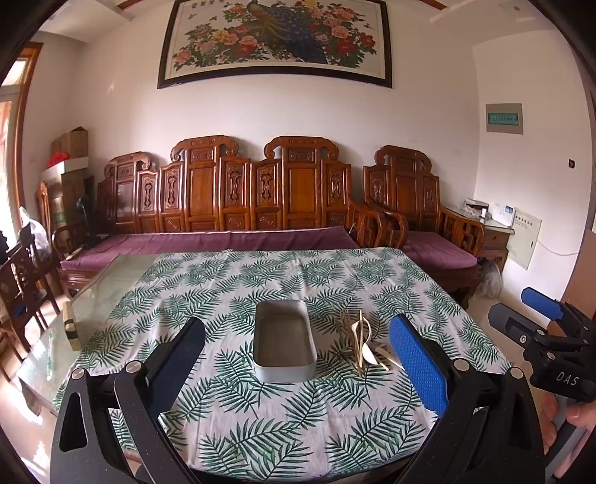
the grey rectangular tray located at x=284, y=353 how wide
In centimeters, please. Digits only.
13.6

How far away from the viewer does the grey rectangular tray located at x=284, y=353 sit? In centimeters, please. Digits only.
46.7

